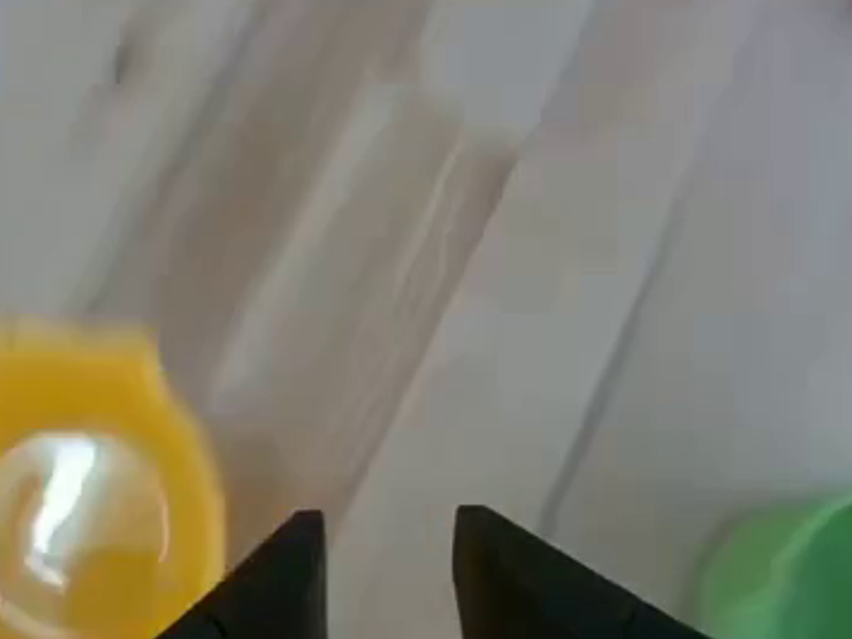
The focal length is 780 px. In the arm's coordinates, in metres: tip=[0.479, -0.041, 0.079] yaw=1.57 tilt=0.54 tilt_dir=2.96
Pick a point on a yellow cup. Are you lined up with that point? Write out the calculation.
Yellow cup: at (3, 525)
Going straight down, the gripper lands at: (326, 545)
Offset right in the picture ≈ -0.072 m
Offset up in the picture ≈ 0.004 m
Picture right, in the arm's axes = (cos(yaw), sin(yaw)) = (cos(1.57), sin(1.57)) = (0.001, 1.000)
Picture up, in the arm's axes = (-sin(yaw), cos(yaw)) = (-1.000, 0.001)
Move = offset right * picture right + offset up * picture up = -0.072 * (0.001, 1.000) + 0.004 * (-1.000, 0.001) = (-0.004, -0.072) m
New position = tip + move = (0.479, -0.041) + (-0.004, -0.072) = (0.475, -0.113) m
Length of the move = sqrt((-0.004)^2 + (-0.072)^2) = 0.072 m
Lined up (within 0.02 m)? 0.072 >= 0.02, so no
